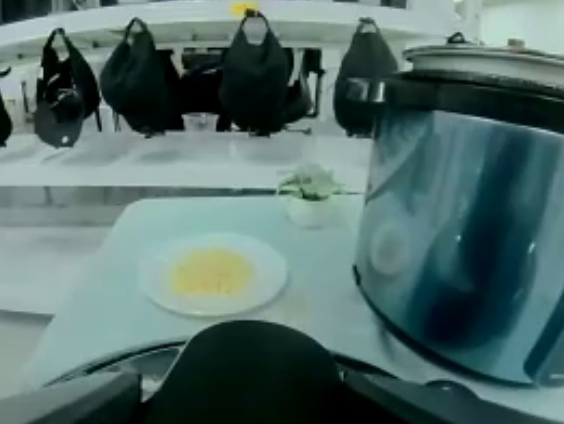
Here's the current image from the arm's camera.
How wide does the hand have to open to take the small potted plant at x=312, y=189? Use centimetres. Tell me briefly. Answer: Close to 7.9 centimetres.
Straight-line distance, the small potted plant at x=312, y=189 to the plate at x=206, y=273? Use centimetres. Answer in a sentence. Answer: That's roughly 18.8 centimetres.
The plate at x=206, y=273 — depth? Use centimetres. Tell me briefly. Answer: About 33.5 centimetres.
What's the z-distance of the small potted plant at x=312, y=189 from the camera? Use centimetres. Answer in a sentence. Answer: The small potted plant at x=312, y=189 sits about 42.9 centimetres away.
